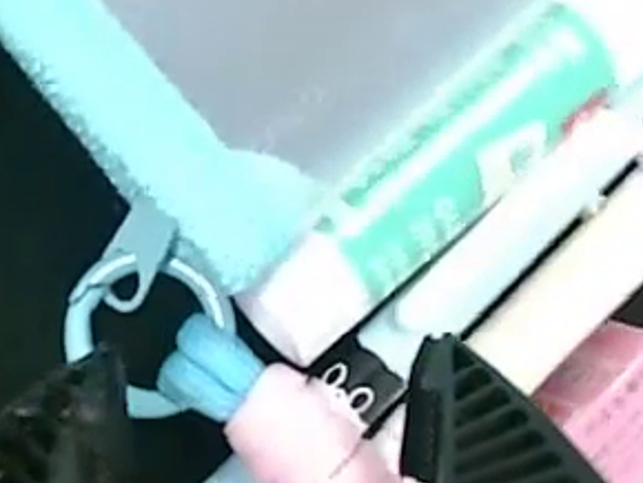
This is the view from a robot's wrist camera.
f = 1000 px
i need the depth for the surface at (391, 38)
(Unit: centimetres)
15.5 cm
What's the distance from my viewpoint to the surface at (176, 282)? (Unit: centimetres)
14.4 cm
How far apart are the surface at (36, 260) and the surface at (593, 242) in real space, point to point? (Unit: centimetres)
8.6 cm
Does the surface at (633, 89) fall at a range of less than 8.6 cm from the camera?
no
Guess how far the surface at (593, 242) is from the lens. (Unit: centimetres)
16.3 cm
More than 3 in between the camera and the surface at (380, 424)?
yes
